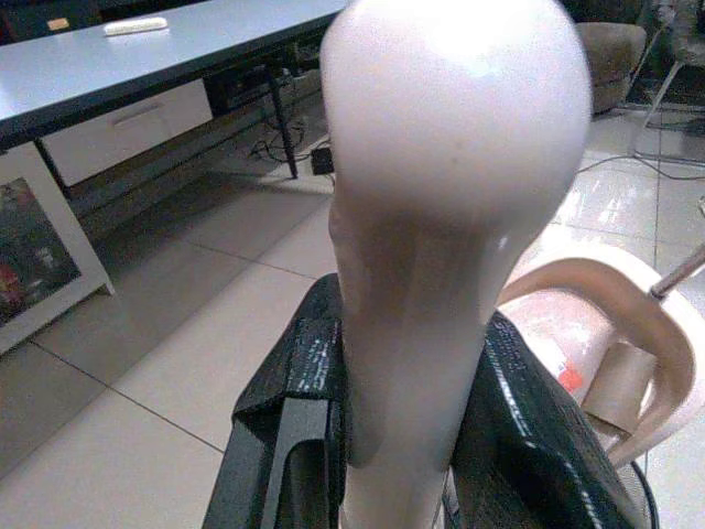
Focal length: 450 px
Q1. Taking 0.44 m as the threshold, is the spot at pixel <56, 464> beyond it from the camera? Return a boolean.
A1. True

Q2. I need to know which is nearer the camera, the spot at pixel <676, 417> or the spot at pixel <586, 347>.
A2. The spot at pixel <676, 417>.

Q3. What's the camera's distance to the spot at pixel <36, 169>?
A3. Around 1.051 m.

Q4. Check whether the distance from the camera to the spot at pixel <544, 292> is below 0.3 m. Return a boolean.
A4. False

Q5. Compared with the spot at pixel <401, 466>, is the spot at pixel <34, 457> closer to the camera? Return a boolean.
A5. False

